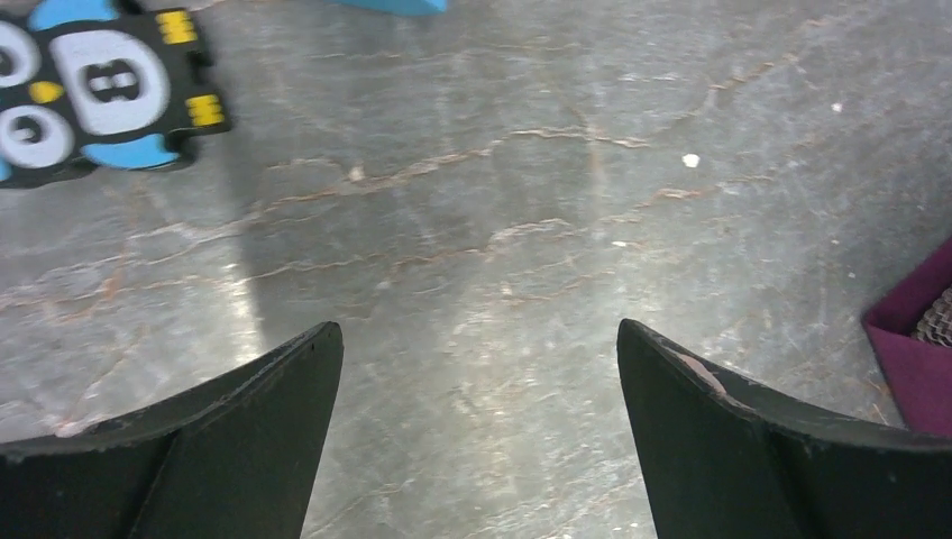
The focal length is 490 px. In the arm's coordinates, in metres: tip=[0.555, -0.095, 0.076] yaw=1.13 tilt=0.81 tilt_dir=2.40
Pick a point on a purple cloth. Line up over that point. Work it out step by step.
Purple cloth: pixel (914, 362)
Going straight down, the gripper lands at: (437, 299)
Offset right in the picture ≈ 0.264 m
Offset up in the picture ≈ -0.048 m
Picture right, in the arm's axes = (cos(yaw), sin(yaw)) = (cos(1.13), sin(1.13)) = (0.427, 0.904)
Picture up, in the arm's axes = (-sin(yaw), cos(yaw)) = (-0.904, 0.427)
Move = offset right × picture right + offset up × picture up = 0.264 × (0.427, 0.904) + (-0.048) × (-0.904, 0.427) = (0.156, 0.218) m
Target = tip + move = (0.555, -0.095) + (0.156, 0.218) = (0.711, 0.123) m
Length of the move = √(0.156² + 0.218²) = 0.268 m
Lined up to begin with (within 0.02 m)? 0.268 ≥ 0.02, so no
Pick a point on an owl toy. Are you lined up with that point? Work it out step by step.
Owl toy: pixel (110, 98)
Going straight down, the gripper lands at: (437, 299)
Offset right in the picture ≈ -0.103 m
Offset up in the picture ≈ 0.072 m
Picture right, in the arm's axes = (cos(yaw), sin(yaw)) = (cos(1.13), sin(1.13)) = (0.427, 0.904)
Picture up, in the arm's axes = (-sin(yaw), cos(yaw)) = (-0.904, 0.427)
Move = offset right × picture right + offset up × picture up = -0.103 × (0.427, 0.904) + 0.072 × (-0.904, 0.427) = (-0.109, -0.062) m
Target = tip + move = (0.555, -0.095) + (-0.109, -0.062) = (0.446, -0.157) m
Length of the move = √((-0.109)² + (-0.062)²) = 0.125 m
Lined up (within 0.02 m)? 0.125 ≥ 0.02, so no
